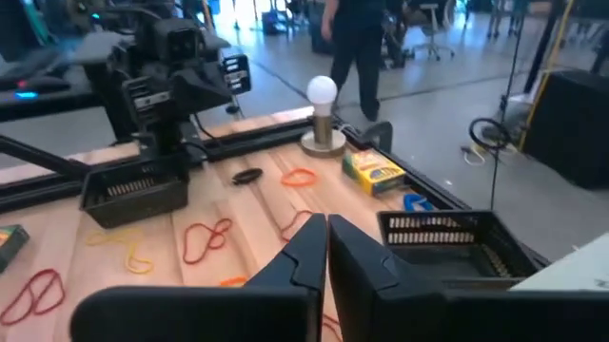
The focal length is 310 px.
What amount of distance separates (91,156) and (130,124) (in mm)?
342

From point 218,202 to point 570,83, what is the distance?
7.501 feet

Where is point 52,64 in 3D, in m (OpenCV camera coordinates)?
(-0.860, -0.376, 1.052)

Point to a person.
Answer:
(357, 38)

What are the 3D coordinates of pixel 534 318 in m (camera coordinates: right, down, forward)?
(0.027, 0.017, 0.035)

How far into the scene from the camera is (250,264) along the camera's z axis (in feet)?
1.34

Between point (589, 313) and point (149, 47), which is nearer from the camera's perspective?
point (589, 313)

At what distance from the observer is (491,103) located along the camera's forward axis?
312.2cm

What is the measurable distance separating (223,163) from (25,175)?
0.38 metres

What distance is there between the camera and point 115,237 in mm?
456

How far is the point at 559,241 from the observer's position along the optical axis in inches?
59.52

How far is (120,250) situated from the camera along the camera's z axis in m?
0.43

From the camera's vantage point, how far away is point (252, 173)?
587 millimetres

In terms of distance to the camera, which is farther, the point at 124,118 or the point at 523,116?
the point at 523,116

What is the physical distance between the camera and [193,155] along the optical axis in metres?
0.61

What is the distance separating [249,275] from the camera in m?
0.39

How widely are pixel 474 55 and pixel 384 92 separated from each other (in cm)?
223.8

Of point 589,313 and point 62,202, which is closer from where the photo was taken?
point 589,313
